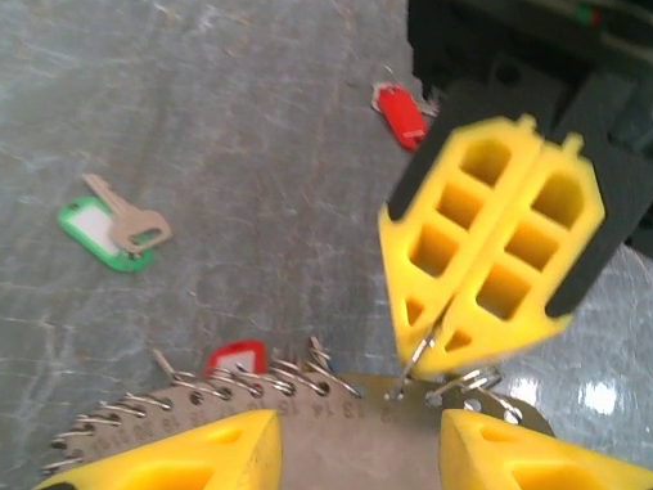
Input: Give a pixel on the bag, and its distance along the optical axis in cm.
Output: Bag not found.
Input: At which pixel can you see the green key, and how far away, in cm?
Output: (113,229), 23.5 centimeters
